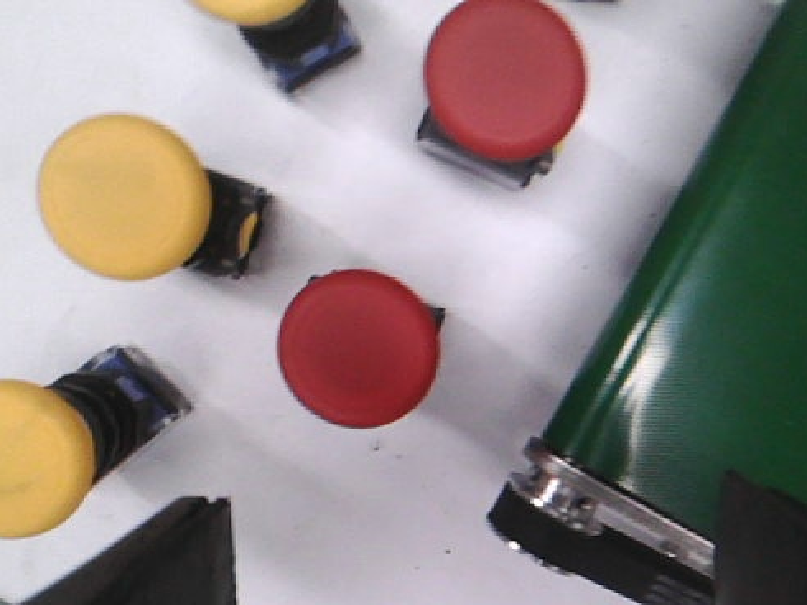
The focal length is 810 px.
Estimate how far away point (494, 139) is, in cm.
18.8
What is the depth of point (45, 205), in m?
0.183
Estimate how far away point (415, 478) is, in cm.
27.0
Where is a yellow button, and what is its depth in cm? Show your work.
Position in the image: (122, 190)
Endpoints: (40, 197), (211, 197)
Span in pixels = 211 − 40 = 171 px
True span ≈ 3.7 cm
Distance = focal length × true span ÷ span in pixels = 810 × 3.7 ÷ 171 = 17.5 cm
